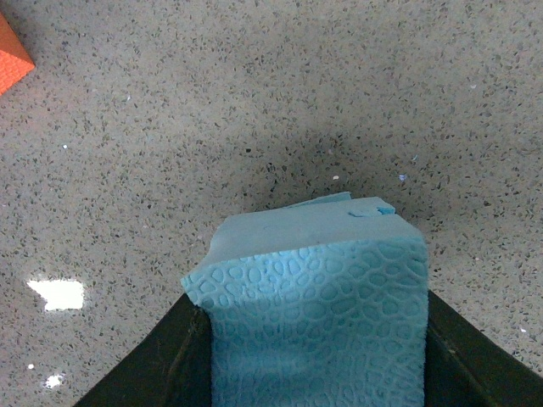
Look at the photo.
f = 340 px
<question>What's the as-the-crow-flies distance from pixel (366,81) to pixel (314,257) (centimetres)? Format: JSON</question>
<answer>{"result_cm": 16.0}</answer>
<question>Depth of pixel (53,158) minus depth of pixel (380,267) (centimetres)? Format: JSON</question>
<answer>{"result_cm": 14.3}</answer>
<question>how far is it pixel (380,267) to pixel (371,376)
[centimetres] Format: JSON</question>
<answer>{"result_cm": 2.5}</answer>
